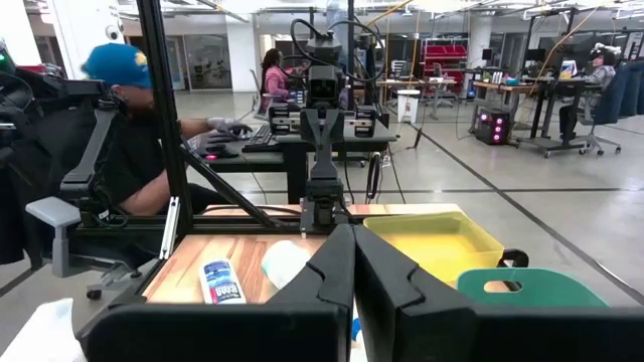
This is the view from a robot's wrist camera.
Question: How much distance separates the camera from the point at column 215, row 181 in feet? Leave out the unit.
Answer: 2.6

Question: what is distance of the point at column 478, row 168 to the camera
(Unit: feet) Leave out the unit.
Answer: 13.5

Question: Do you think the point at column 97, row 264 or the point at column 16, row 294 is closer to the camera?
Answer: point at column 97, row 264

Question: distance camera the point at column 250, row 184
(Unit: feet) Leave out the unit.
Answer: 10.6

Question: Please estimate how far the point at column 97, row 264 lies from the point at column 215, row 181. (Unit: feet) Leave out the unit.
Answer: 1.3

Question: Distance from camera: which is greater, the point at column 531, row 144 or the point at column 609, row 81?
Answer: point at column 531, row 144

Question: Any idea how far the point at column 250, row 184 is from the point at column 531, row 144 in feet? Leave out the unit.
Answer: 14.1

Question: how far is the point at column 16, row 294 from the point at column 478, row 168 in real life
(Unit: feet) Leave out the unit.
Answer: 14.5

